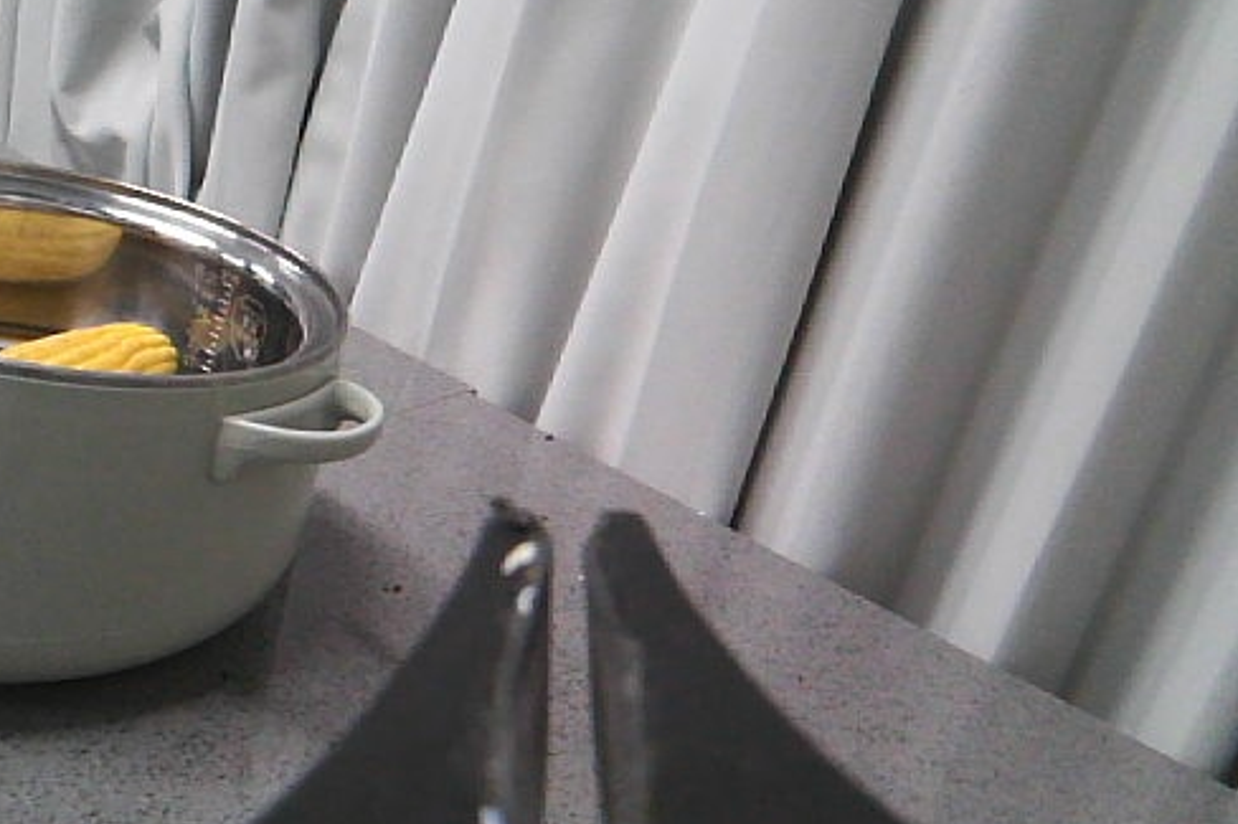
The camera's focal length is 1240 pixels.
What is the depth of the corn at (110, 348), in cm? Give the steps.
True span ~ 8.1 cm
Edges: (3, 348), (176, 348)
Span in the image = 176 - 3 = 173 px
Distance from the camera = focal length * true span / span in the image = 1240 * 8.1 / 173 = 58.1 cm
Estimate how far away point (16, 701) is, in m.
0.454
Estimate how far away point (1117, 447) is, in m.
0.704
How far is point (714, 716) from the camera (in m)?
0.077
